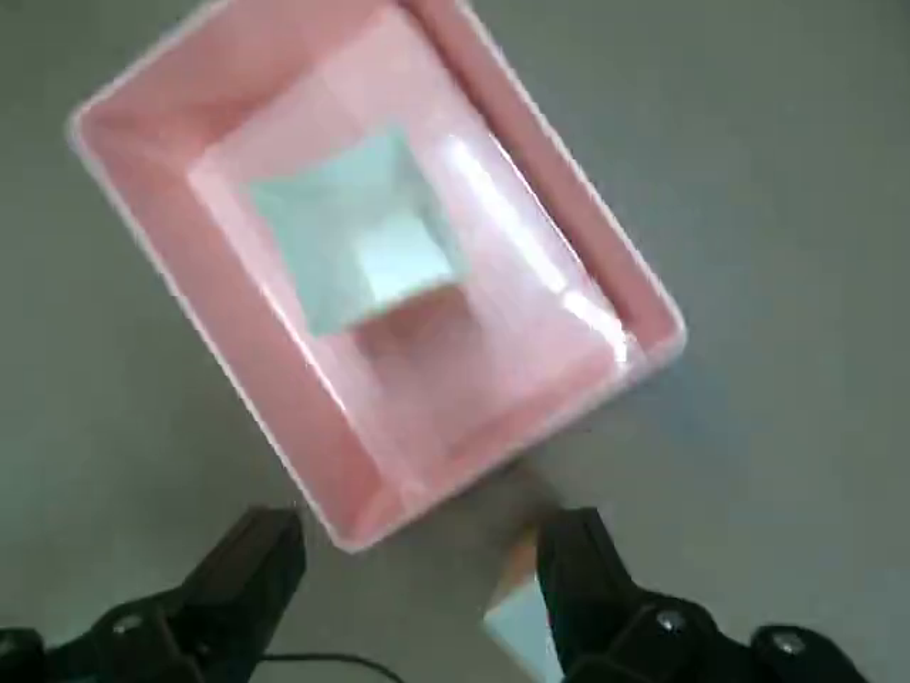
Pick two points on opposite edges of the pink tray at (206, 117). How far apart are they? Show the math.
Real size ≈ 23.8 cm
Edges: (203, 338), (539, 116)
Apparent size = sqrt((539 - 203)^2 + (338 - 116)^2) = 403 px
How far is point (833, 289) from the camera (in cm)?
38.2
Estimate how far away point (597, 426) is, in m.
0.407
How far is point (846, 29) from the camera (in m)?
0.374
